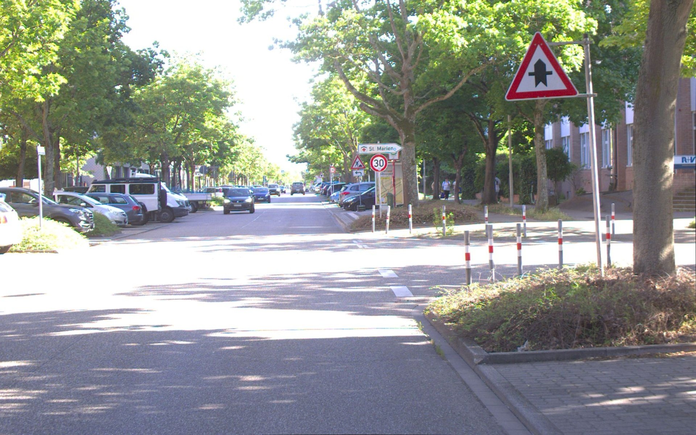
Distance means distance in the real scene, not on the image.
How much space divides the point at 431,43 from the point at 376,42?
2228mm

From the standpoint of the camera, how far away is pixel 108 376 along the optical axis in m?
10.3

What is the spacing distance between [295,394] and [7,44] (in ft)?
91.2

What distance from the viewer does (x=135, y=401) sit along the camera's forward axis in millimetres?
9111

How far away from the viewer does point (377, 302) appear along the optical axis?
16549mm

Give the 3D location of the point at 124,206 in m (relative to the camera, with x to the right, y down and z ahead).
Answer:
(-8.57, -0.24, 48.05)

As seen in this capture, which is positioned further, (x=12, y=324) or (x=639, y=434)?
(x=12, y=324)

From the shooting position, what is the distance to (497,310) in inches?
468

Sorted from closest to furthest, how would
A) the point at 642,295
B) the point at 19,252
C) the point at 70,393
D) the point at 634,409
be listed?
1. the point at 634,409
2. the point at 70,393
3. the point at 642,295
4. the point at 19,252

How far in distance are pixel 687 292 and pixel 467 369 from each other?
8.00 ft

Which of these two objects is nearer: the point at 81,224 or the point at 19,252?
the point at 19,252

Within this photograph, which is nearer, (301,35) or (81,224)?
(81,224)

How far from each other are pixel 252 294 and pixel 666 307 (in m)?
7.51

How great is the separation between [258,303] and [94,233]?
752 inches

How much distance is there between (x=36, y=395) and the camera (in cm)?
932

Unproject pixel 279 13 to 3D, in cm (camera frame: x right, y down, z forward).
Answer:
(-206, -620, 3874)

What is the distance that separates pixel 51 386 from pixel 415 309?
673 centimetres

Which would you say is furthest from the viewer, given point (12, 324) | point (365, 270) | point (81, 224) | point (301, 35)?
point (301, 35)

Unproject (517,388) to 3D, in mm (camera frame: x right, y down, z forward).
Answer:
(1289, 1314, 9342)

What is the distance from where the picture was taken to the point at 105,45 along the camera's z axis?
4219 cm

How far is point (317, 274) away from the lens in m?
20.8

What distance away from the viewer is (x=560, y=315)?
11.1 meters

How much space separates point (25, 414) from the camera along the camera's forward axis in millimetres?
8508
